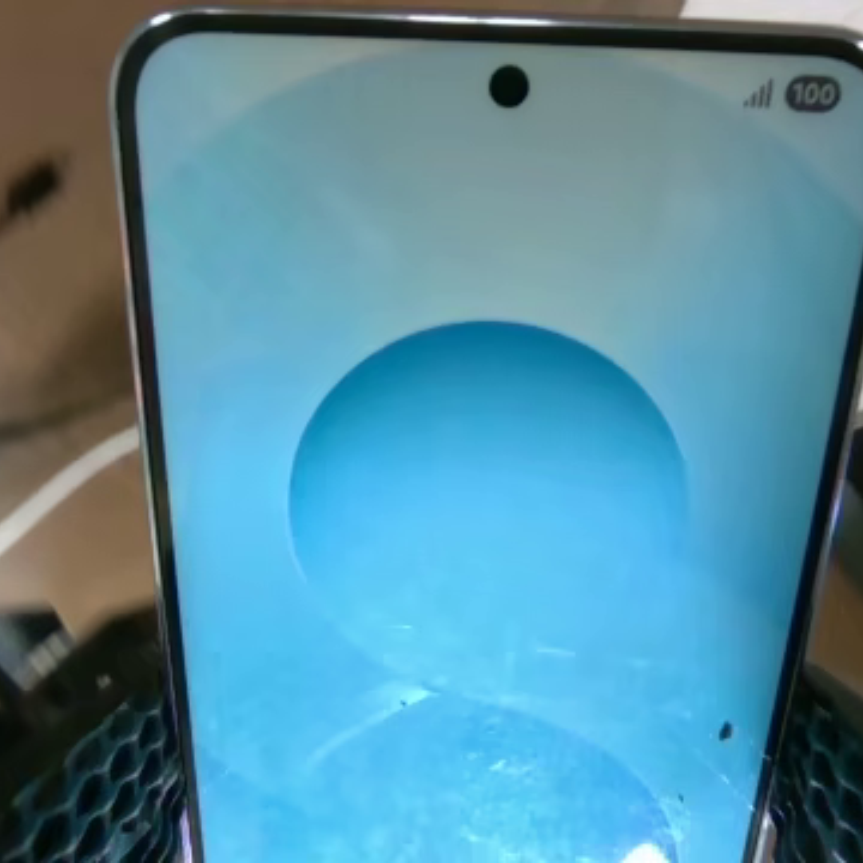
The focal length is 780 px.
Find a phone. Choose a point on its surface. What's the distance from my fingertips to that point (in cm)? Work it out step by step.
Where the fingertips would meet: at (459, 708), depth ~ 9.5 cm
Phone: at (504, 231), depth ~ 7.0 cm
Forward = object depth - fingertip depth = 7.0 - 9.5 = -2.5 cm
Right of the fingertips ~ 0.4 cm
Down from the fingertips ~ -5.2 cm
Total distance = sqrt(forward**2 + right**2 + down**2) = sqrt((-2.5)**2 + 0.4**2 + (-5.2)**2) = 5.8 cm
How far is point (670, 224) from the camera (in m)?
0.070
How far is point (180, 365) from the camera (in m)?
0.075
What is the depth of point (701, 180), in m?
0.068
